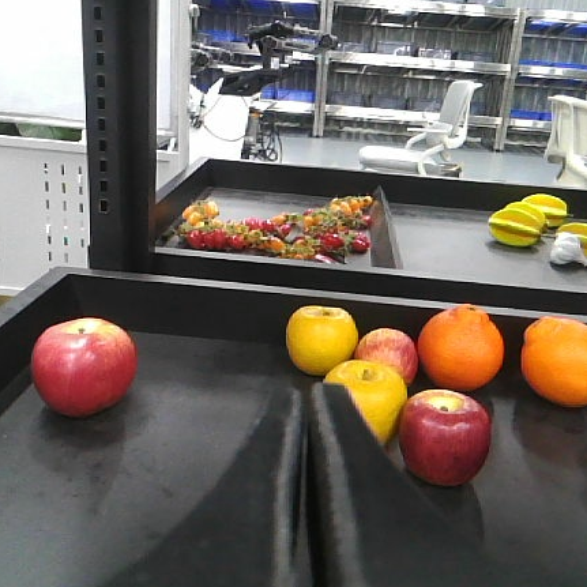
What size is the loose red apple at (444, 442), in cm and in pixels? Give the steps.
Actual size ≈ 8.2 cm
Edge pixels: (444, 390), (444, 485)
Apparent size = 485 − 390 = 95 px
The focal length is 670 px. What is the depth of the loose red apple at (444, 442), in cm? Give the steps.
Depth = focal length × actual size ÷ apparent size = 670 × 8.2 ÷ 95 = 57.8 cm
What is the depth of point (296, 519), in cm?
7.9
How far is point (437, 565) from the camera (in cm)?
6.6
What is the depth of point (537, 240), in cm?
127.8
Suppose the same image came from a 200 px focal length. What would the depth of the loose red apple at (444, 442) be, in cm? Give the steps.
Depth = focal length × actual size ÷ apparent size = 200 × 8.2 ÷ 95 = 17.3 cm
